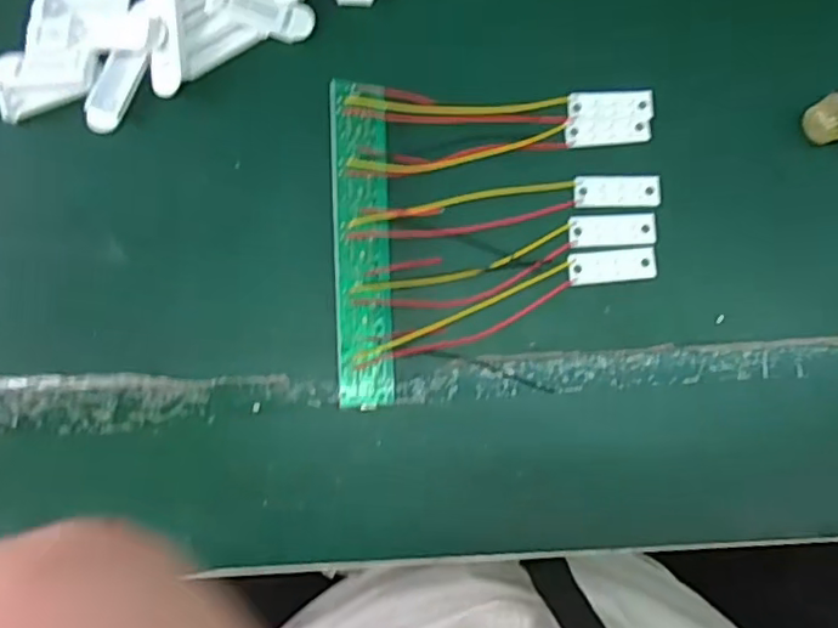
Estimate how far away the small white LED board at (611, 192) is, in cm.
39.4
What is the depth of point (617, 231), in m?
0.387
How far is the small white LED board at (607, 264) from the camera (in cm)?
38.5
